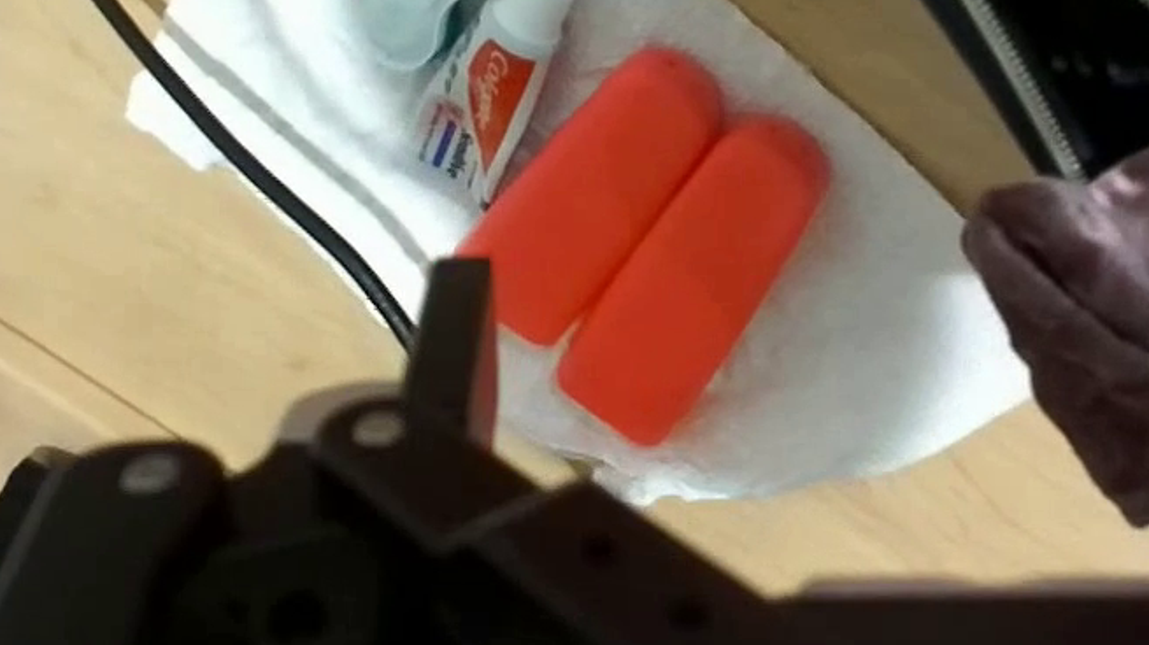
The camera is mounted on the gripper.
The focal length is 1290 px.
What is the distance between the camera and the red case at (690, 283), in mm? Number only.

368

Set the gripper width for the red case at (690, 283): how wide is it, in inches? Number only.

1.5

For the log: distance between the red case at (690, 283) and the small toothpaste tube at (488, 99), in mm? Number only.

78

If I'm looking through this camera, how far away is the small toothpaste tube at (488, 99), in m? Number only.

0.370

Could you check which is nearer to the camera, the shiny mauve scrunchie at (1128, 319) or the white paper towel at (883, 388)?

shiny mauve scrunchie

